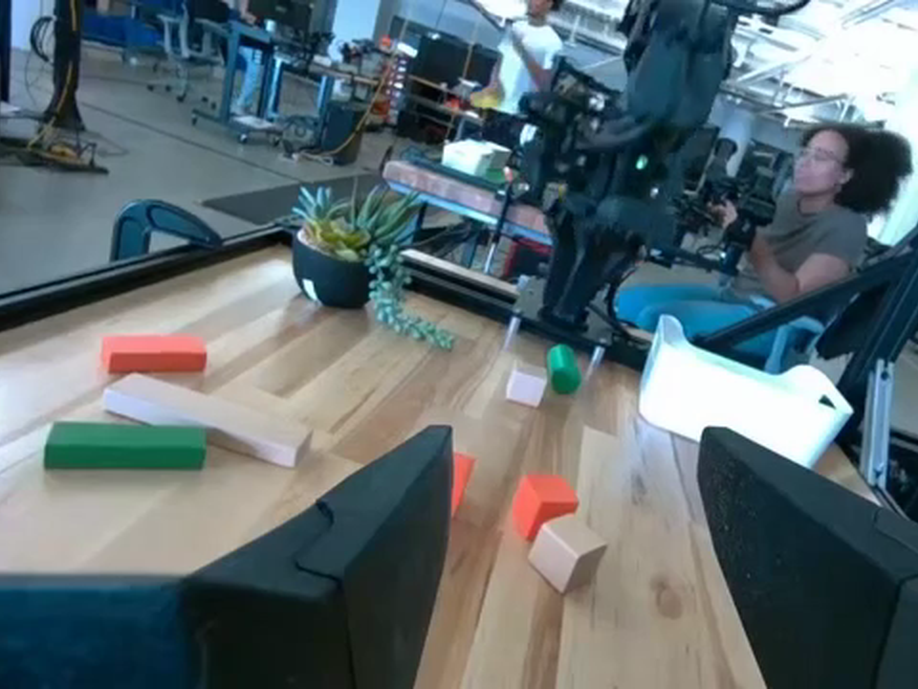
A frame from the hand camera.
Someone named the side of the green bar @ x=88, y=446 that the tan cube @ x=568, y=548 is on and got it wrong. Which side did they name, left or right?
left
If the tan cube @ x=568, y=548 and the green bar exchange spots in this image, where does the tan cube @ x=568, y=548 sit relative to the green bar, left or right?
left
